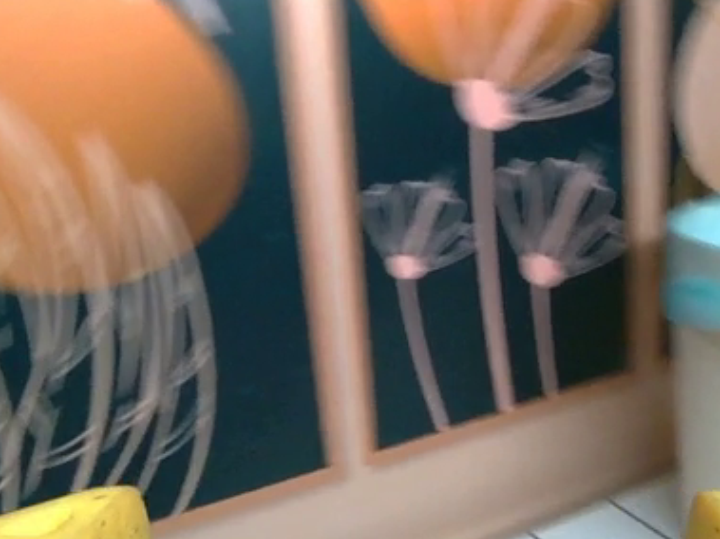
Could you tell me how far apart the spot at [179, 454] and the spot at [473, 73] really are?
40.1 cm
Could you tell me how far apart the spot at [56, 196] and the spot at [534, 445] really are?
50.3 cm
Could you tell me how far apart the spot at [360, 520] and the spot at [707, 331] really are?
34.6 cm
